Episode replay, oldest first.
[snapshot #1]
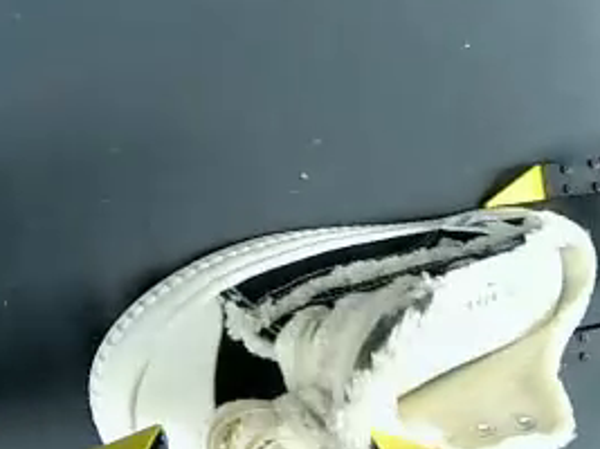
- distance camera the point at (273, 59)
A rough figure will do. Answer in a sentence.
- The point at (273, 59) appears at a camera distance of 0.22 metres.
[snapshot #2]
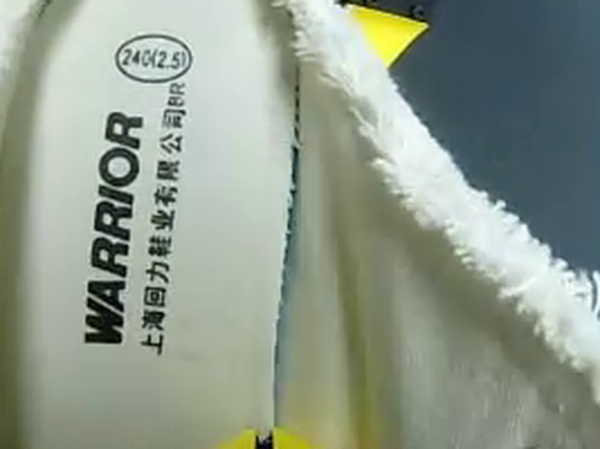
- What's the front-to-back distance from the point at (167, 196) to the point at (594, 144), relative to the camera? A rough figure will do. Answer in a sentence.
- From the viewpoint, the point at (594, 144) is farther than the point at (167, 196) by approximately 0.06 metres.
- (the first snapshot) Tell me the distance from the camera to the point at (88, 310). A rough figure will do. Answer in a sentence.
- Relative to the camera, the point at (88, 310) sits at a depth of 0.19 metres.
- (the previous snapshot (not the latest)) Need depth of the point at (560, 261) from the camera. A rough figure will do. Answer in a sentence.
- From the lens, the point at (560, 261) is about 0.25 metres away.
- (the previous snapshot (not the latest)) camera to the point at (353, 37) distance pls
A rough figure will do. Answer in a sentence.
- Along the camera's viewing axis, the point at (353, 37) is 0.24 metres out.
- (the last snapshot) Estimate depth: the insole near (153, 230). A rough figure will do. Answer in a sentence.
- The z-distance from the camera to the insole near (153, 230) is 0.09 metres.
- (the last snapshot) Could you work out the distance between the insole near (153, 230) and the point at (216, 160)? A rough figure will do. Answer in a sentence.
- Measured in 3D, the distance from the insole near (153, 230) to the point at (216, 160) is 0.02 metres.
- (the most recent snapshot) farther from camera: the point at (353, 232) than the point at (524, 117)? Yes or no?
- no
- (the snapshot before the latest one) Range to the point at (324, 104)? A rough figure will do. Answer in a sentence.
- The photo places the point at (324, 104) at a depth of 0.23 metres.
